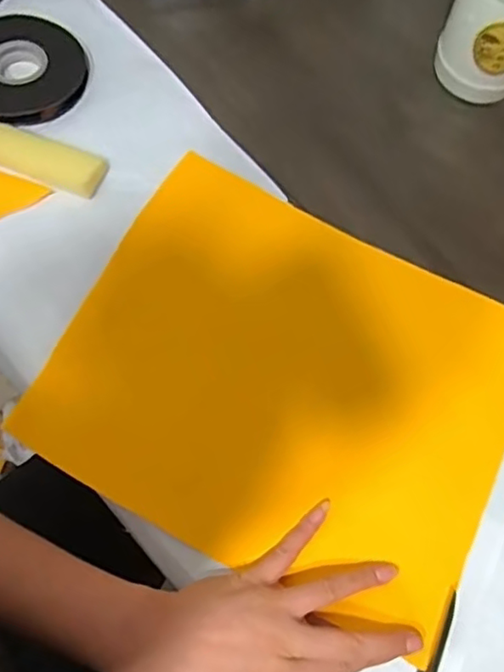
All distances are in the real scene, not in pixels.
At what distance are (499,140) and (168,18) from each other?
0.312 metres

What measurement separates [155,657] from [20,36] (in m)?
0.500

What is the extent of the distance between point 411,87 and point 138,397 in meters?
0.363

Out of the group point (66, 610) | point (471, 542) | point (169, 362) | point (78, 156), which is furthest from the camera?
point (78, 156)

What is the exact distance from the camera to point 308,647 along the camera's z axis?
34.7 cm

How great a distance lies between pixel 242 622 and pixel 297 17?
511 millimetres

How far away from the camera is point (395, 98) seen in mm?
555

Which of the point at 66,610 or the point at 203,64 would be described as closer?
the point at 66,610

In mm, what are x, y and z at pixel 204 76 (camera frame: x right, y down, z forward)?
(-41, -222, 557)

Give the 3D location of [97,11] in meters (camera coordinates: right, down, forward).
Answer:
(-0.135, -0.280, 0.572)

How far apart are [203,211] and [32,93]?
0.178m

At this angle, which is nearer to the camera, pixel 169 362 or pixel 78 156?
pixel 169 362

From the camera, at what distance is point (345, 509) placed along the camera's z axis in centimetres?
41.1

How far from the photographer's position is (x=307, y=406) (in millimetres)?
441

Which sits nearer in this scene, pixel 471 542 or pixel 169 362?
pixel 471 542

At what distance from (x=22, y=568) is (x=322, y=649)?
187mm

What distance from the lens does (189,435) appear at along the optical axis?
0.444m

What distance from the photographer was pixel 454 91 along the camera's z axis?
554mm

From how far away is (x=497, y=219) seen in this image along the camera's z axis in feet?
1.659

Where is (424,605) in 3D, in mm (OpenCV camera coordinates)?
(115, 180, 383)

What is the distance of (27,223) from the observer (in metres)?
0.491

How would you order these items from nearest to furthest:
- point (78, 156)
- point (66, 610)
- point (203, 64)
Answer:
point (66, 610), point (78, 156), point (203, 64)

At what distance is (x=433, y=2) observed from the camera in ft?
1.937
